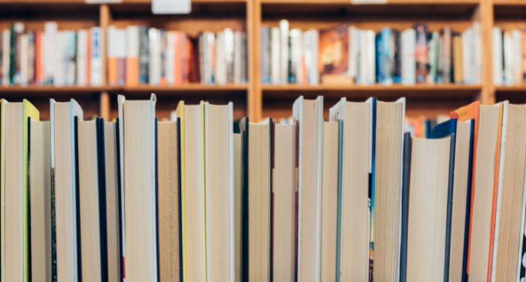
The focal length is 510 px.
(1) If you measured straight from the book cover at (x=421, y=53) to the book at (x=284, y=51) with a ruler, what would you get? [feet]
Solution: I'd say 1.8 ft.
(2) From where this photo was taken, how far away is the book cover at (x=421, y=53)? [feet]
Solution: Around 6.7 ft.
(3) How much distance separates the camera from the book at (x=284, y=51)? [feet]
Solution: About 6.7 ft.
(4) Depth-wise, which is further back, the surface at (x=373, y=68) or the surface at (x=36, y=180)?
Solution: Probably the surface at (x=373, y=68).
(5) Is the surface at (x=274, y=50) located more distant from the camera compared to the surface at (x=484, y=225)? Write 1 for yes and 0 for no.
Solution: 1
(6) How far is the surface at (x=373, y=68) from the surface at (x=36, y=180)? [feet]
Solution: Somewhere around 4.8 ft.
